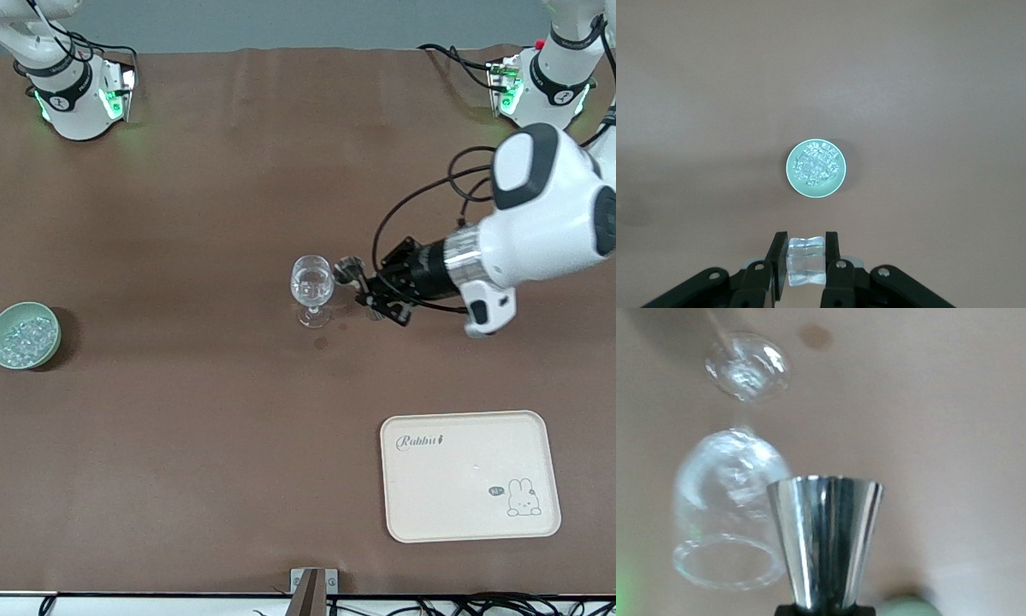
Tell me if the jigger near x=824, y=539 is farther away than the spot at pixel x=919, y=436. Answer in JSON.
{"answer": false}
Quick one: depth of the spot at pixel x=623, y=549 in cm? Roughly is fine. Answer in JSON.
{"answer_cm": 63}
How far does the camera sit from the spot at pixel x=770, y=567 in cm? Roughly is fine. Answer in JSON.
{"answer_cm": 31}
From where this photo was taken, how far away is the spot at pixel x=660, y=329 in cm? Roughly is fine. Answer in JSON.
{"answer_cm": 39}
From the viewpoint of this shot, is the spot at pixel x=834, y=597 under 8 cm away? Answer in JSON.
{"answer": false}
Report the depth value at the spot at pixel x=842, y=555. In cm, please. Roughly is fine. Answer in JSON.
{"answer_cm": 14}
